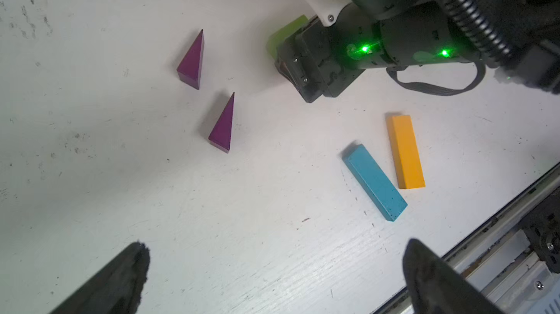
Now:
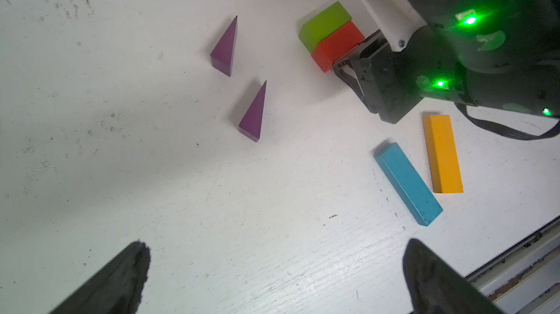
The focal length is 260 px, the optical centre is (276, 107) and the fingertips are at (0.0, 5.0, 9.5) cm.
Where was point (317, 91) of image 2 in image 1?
[285, 99]
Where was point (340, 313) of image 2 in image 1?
out of view
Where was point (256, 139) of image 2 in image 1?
[227, 150]
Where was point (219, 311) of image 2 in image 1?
out of view
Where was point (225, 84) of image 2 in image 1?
[193, 97]
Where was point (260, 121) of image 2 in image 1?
[230, 132]
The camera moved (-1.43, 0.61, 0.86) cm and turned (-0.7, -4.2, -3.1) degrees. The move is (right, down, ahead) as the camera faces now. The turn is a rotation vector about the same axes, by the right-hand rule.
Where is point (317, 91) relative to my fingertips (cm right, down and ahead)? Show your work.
Match in image 1: (285, 99)
Lens distortion: small
With the camera's turn undone = (285, 99) rotated by (0.7, 4.2, 3.1) degrees = (305, 97)
Disparity in x = 305 - 317 = -12 px
Pixels from centre = 305 - 276 = 29 px
Depth = (focal length * move right - pixels from centre * move ahead) / disparity = (260 * (-1.43) - 29 * 0.86) / (-12) = (-371.8 - 24.94) / (-12) = -396.74 / (-12) = 33.1 cm
Right of the camera = (x - centre x) * depth / focal length = (317 - 276) * 33.1 / 260 = 5.2 cm
Down from the camera = (y - centre y) * depth / focal length = (91 - 107) * 33.1 / 260 = -2.0 cm
From the fingertips = (right, down, depth) - fingertips = (5.2, -2.0, 33.1) - (0.0, 5.0, 9.5) = (5.2, -7.0, 23.6) cm
Would closing now pinch that exact spot? no
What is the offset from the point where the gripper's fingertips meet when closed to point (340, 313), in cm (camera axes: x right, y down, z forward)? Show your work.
Match in image 1: out of view, so can't triangulate
Depth ≈ 27.1 cm
Right of the camera ≈ 6.7 cm
Down from the camera ≈ 20.3 cm
From the fingertips = (right, down, depth) - fingertips = (6.7, 20.3, 27.1) - (0.0, 5.0, 9.5) = (6.7, 15.3, 17.6) cm
Would closing now pinch that exact spot? no
